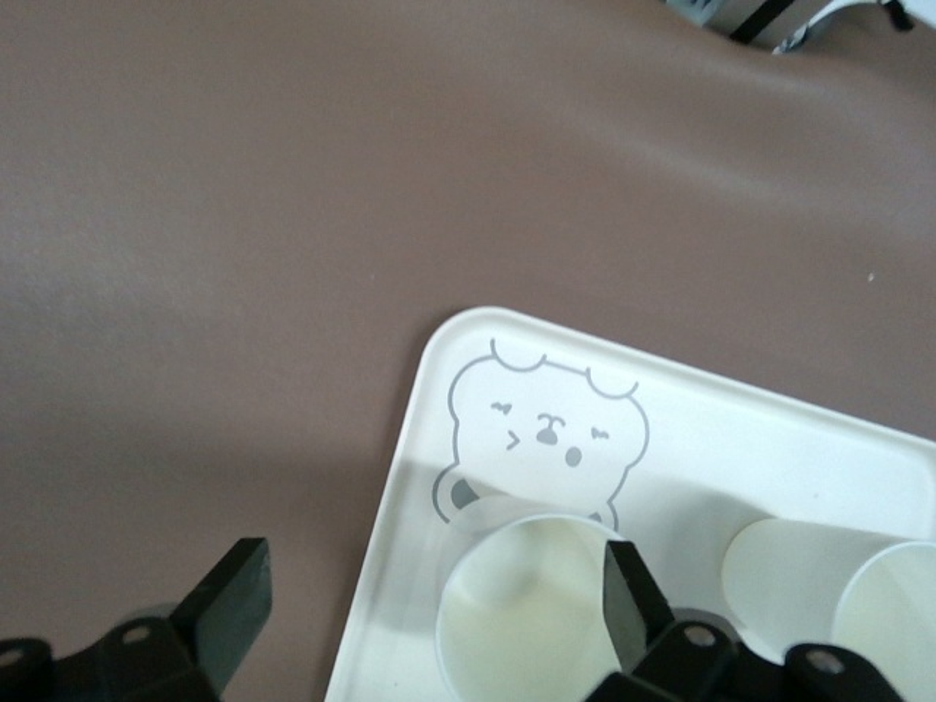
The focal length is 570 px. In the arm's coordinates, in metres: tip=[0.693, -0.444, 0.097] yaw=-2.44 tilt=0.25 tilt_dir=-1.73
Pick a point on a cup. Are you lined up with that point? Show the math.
Cup: pixel (800, 581)
Where the gripper would land: (411, 509)
Gap right in the image ≈ 0.153 m
Gap up in the image ≈ -0.028 m
Image right, in the arm's axes = (cos(yaw), sin(yaw)) = (cos(-2.44), sin(-2.44)) = (-0.764, -0.645)
Image up, in the arm's axes = (-sin(yaw), cos(yaw)) = (0.645, -0.764)
Move = gap right × image right + gap up × image up = 0.153 × (-0.764, -0.645) + (-0.028) × (0.645, -0.764) = (-0.135, -0.077) m
Target = tip + move = (0.693, -0.444) + (-0.135, -0.077) = (0.558, -0.521) m
Distance to move = √((-0.135)² + (-0.077)²) = 0.155 m
Lined up (within 0.02 m)? 0.155 ≥ 0.02, so no
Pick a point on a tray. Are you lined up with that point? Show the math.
Tray: pixel (528, 408)
Where the gripper would land: (411, 509)
Gap right in the image ≈ 0.057 m
Gap up in the image ≈ 0.044 m
Image right, in the arm's axes = (cos(yaw), sin(yaw)) = (cos(-2.44), sin(-2.44)) = (-0.764, -0.645)
Image up, in the arm's axes = (-sin(yaw), cos(yaw)) = (0.645, -0.764)
Move = gap right × image right + gap up × image up = 0.057 × (-0.764, -0.645) + 0.044 × (0.645, -0.764) = (-0.015, -0.070) m
Target = tip + move = (0.693, -0.444) + (-0.015, -0.070) = (0.678, -0.514) m
Distance to move = √((-0.015)² + (-0.070)²) = 0.072 m
Lined up (within 0.02 m)? 0.072 ≥ 0.02, so no
